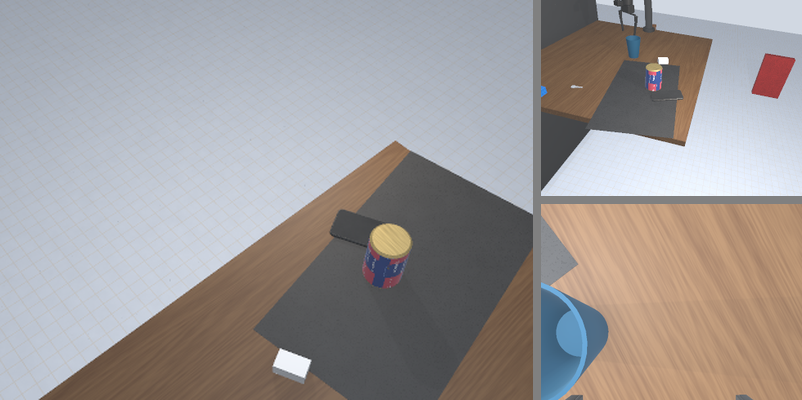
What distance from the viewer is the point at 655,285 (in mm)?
264

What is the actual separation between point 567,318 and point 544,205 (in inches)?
4.86

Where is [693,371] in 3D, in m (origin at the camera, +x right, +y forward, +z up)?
(0.024, 0.260, -0.075)

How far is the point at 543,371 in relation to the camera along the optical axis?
0.201 meters

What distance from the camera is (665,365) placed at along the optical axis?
26.0 cm

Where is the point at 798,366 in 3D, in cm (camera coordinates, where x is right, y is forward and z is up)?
(13.8, 26.4, -7.0)

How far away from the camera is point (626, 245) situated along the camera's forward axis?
26.5cm

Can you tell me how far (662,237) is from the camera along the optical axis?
0.267 meters

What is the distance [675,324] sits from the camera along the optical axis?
262 millimetres

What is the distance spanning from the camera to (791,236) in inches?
10.67

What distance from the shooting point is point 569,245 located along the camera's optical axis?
263mm

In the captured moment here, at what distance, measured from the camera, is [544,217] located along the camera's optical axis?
0.866 ft

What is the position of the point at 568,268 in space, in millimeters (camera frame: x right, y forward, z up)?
(-110, 262, 36)
